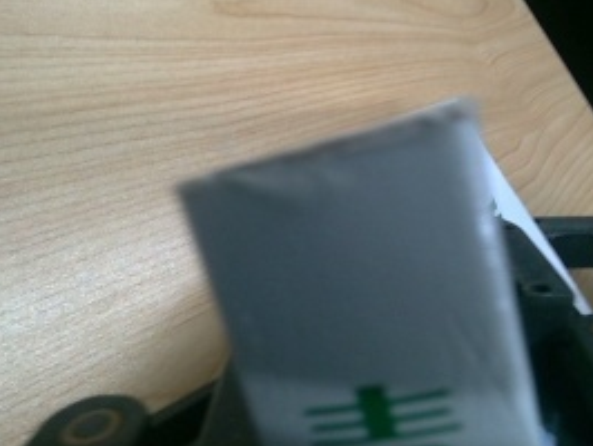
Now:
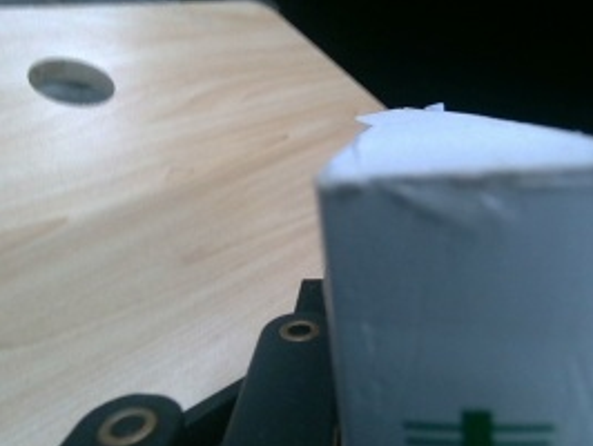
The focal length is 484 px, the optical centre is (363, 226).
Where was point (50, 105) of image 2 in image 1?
out of view
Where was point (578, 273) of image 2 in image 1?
moved
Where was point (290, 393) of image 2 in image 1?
on the gripper
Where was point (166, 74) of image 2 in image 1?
out of view
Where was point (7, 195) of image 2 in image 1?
out of view
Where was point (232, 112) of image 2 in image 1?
out of view
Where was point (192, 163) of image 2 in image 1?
out of view
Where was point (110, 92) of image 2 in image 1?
out of view
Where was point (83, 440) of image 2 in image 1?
on the gripper
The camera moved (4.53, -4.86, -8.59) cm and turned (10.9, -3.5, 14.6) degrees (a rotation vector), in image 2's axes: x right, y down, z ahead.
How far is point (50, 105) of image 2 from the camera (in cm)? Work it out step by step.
Same point in image 1: out of view, so can't triangulate
Estimated depth: about 29.7 cm
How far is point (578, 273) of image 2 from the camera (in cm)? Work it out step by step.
Same point in image 1: it moved, so can't triangulate
Estimated depth: about 5.0 cm
